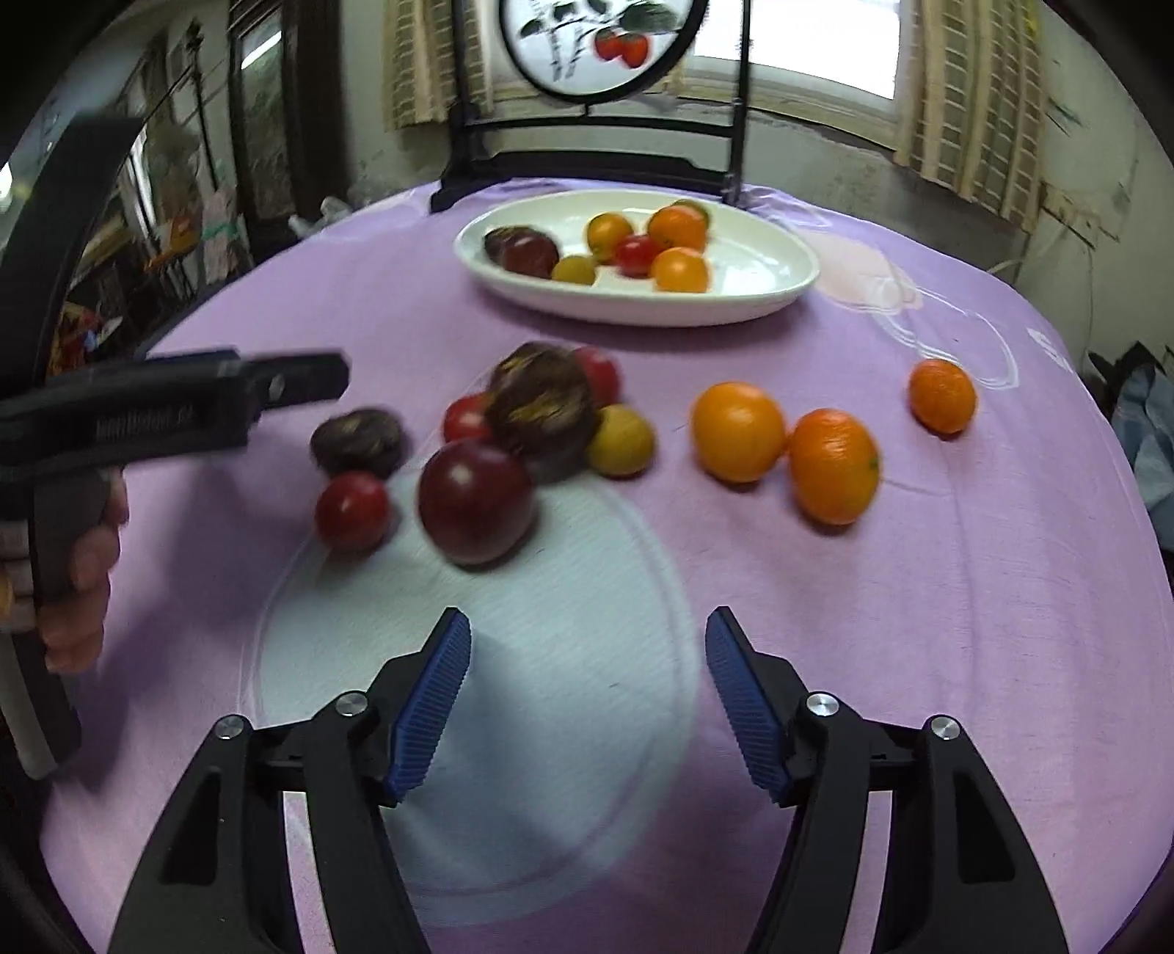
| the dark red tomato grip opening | 0.038 metres. |
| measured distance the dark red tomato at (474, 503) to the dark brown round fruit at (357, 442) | 0.065 metres. |
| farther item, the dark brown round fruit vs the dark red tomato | The dark brown round fruit. |
